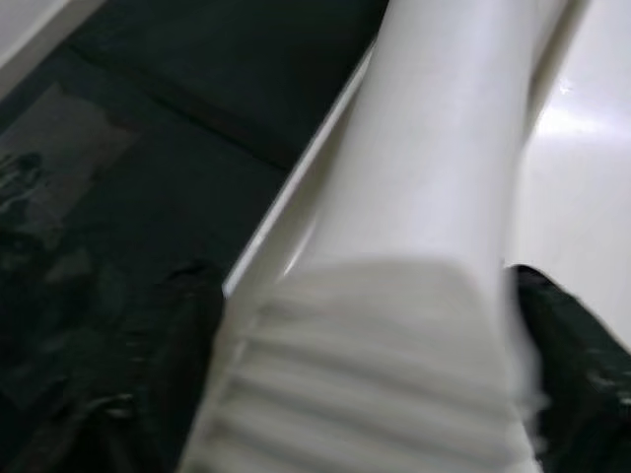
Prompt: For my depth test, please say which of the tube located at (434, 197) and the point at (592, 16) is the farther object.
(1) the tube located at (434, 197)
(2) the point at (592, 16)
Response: 2

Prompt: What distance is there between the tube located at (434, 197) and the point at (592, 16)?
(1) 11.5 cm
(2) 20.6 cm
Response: 1

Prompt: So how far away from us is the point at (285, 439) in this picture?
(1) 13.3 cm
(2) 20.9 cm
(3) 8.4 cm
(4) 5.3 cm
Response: 3

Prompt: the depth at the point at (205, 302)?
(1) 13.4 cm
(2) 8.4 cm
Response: 2

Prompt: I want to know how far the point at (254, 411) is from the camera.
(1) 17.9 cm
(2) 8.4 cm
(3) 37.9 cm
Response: 2

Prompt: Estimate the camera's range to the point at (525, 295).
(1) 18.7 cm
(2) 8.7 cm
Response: 2

